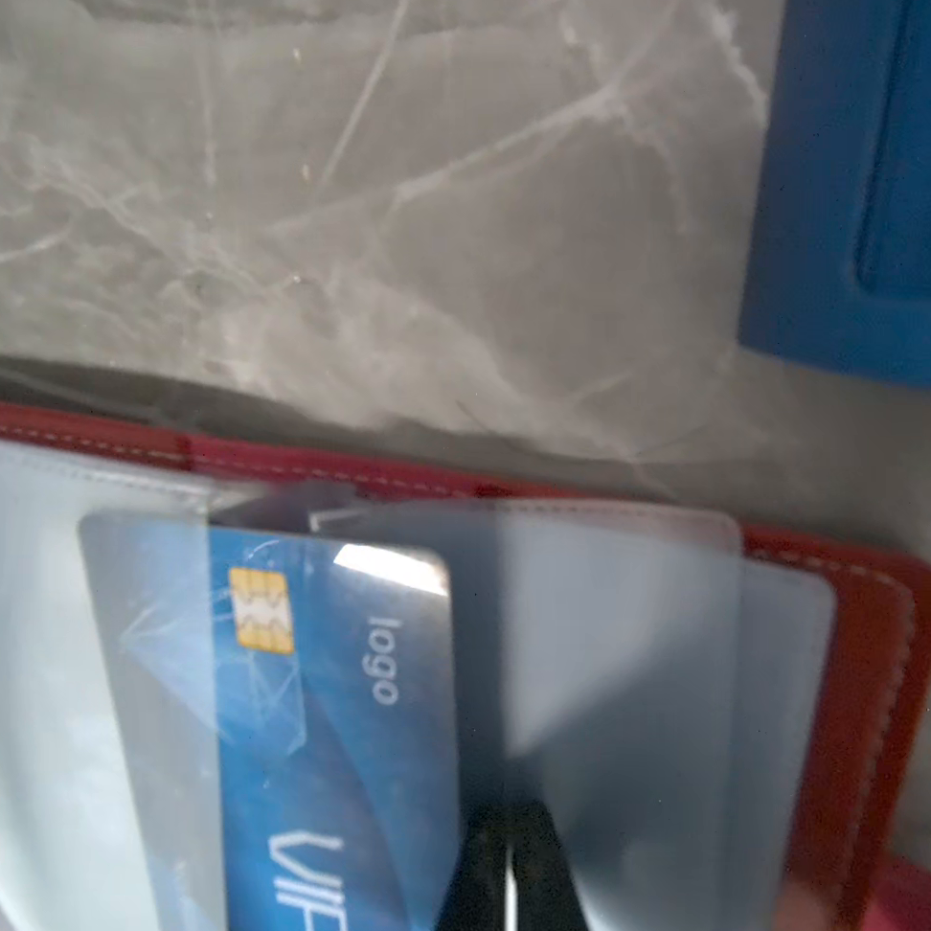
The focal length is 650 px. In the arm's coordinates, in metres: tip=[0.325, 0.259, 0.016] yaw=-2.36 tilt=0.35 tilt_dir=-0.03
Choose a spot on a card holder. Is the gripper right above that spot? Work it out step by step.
Card holder: at (883, 710)
Spot straight below the gripper: (498, 814)
Offset right in the picture ≈ 0.049 m
Offset up in the picture ≈ 0.027 m
Picture right, in the arm's axes = (cos(yaw), sin(yaw)) = (cos(-2.36), sin(-2.36)) = (-0.710, -0.704)
Picture up, in the arm's axes = (-sin(yaw), cos(yaw)) = (0.704, -0.710)
Move = offset right × picture right + offset up × picture up = 0.049 × (-0.710, -0.704) + 0.027 × (0.704, -0.710) = (-0.016, -0.054) m
Goal = tip + move = (0.325, 0.259) + (-0.016, -0.054) = (0.309, 0.205) m
Distance to move = √((-0.016)² + (-0.054)²) = 0.056 m
Lined up (within 0.02 m)? 0.056 ≥ 0.02, so no
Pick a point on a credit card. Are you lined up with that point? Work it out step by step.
Credit card: at (338, 761)
Spot straight below the gripper: (498, 814)
Offset right in the picture ≈ -0.021 m
Offset up in the picture ≈ 0.013 m
Picture right, in the arm's axes = (cos(yaw), sin(yaw)) = (cos(-2.36), sin(-2.36)) = (-0.710, -0.704)
Picture up, in the arm's axes = (-sin(yaw), cos(yaw)) = (0.704, -0.710)
Move = offset right × picture right + offset up × picture up = -0.021 × (-0.710, -0.704) + 0.013 × (0.704, -0.710) = (0.024, 0.006) m
Goal = tip + move = (0.325, 0.259) + (0.024, 0.006) = (0.349, 0.265) m
Distance to move = √(0.024² + 0.006²) = 0.025 m
Lined up (within 0.02 m)? 0.025 ≥ 0.02, so no
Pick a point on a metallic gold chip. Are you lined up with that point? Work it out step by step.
Metallic gold chip: at (261, 613)
Spot straight below the gripper: (498, 814)
Offset right in the picture ≈ -0.031 m
Offset up in the picture ≈ 0.033 m
Picture right, in the arm's axes = (cos(yaw), sin(yaw)) = (cos(-2.36), sin(-2.36)) = (-0.710, -0.704)
Picture up, in the arm's axes = (-sin(yaw), cos(yaw)) = (0.704, -0.710)
Move = offset right × picture right + offset up × picture up = -0.031 × (-0.710, -0.704) + 0.033 × (0.704, -0.710) = (0.045, -0.002) m
Goal = tip + move = (0.325, 0.259) + (0.045, -0.002) = (0.370, 0.257) m
Distance to move = √(0.045² + (-0.002)²) = 0.045 m
Lined up (within 0.02 m)? 0.045 ≥ 0.02, so no
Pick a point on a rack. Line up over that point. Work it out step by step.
Rack: at (828, 213)
Spot straight below the gripper: (498, 814)
Offset right in the picture ≈ 0.034 m
Offset up in the picture ≈ 0.079 m
Picture right, in the arm's axes = (cos(yaw), sin(yaw)) = (cos(-2.36), sin(-2.36)) = (-0.710, -0.704)
Picture up, in the arm's axes = (-sin(yaw), cos(yaw)) = (0.704, -0.710)
Move = offset right × picture right + offset up × picture up = 0.034 × (-0.710, -0.704) + 0.079 × (0.704, -0.710) = (0.031, -0.080) m
Goal = tip + move = (0.325, 0.259) + (0.031, -0.080) = (0.356, 0.179) m
Distance to move = √(0.031² + (-0.080)²) = 0.086 m
Lined up before the move (within 0.02 m)? 0.086 ≥ 0.02, so no
